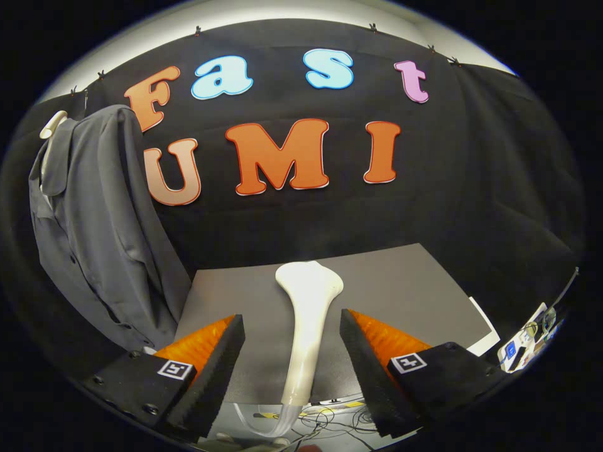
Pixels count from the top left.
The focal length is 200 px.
What's farther from the viewpoint: the spot at pixel (327, 226) or the spot at pixel (347, 127)? the spot at pixel (327, 226)
What depth does the camera see the spot at pixel (206, 91) at in centimetres? 53.6 centimetres
What's the as-the-crow-flies distance from the spot at pixel (231, 201) to the spot at pixel (172, 321) in centimetres? 61.8 centimetres
Guess how far the spot at pixel (172, 321) is from the lens. Answer in centimetres. 27.2 centimetres
How far back from the lens is the spot at pixel (325, 152) in centimetres? 74.9 centimetres
how far away is the spot at pixel (231, 201) from the camera in this shot
Answer in centimetres. 79.8 centimetres
